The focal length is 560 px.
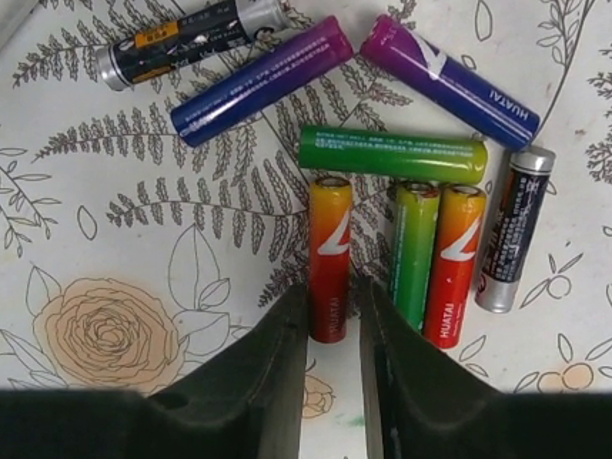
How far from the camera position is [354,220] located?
0.467ft

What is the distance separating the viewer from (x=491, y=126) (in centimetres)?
12.2

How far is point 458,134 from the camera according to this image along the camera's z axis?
131mm

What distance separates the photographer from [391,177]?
137mm

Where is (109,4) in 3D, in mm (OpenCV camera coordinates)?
(-43, -50, 125)

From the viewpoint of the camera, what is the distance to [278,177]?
0.457ft

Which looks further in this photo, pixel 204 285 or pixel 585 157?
pixel 204 285

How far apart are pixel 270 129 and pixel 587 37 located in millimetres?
75

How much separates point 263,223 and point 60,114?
0.180 ft

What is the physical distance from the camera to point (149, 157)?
13.9 centimetres

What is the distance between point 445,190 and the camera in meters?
0.132

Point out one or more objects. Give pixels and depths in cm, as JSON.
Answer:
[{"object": "red battery", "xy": [328, 253], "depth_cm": 13.7}]

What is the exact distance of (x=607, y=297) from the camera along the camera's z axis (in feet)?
0.482

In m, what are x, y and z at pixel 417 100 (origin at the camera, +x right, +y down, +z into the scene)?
(0.026, -0.030, 0.129)

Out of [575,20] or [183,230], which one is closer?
[575,20]

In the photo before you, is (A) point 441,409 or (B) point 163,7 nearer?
(A) point 441,409

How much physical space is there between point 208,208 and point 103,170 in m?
0.027

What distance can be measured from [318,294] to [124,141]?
61 mm
